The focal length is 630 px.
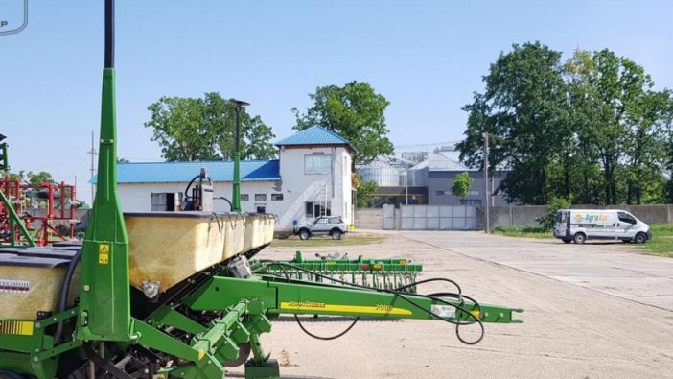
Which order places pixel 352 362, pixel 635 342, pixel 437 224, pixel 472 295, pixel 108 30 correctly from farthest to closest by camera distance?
pixel 437 224, pixel 472 295, pixel 635 342, pixel 352 362, pixel 108 30

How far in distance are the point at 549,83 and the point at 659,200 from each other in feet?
65.0

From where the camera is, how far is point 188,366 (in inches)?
175

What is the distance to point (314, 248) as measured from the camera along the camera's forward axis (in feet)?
105

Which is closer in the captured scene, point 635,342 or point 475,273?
point 635,342

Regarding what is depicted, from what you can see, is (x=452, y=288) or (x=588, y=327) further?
(x=452, y=288)

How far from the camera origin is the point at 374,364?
25.7ft

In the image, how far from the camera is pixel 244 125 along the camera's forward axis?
70.7 m

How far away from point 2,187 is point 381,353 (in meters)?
13.7

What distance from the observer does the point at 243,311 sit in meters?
5.57

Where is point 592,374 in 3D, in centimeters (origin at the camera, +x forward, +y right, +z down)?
(752, 297, 216)

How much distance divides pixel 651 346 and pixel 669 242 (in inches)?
1221

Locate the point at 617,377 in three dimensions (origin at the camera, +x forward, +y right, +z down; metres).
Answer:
(7.42, 3.21, 2.15)

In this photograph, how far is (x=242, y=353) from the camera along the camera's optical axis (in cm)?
716

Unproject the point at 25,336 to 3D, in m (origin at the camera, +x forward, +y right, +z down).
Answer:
(4.19, -2.13, 1.00)

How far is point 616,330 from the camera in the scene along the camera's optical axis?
34.0 feet

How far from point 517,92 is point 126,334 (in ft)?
203

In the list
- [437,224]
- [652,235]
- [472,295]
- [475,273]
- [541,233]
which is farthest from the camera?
[437,224]

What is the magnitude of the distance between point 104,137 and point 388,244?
104 feet

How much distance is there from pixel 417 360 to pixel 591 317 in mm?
5028

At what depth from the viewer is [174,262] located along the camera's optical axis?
436 centimetres

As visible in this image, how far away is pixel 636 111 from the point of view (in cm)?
6133
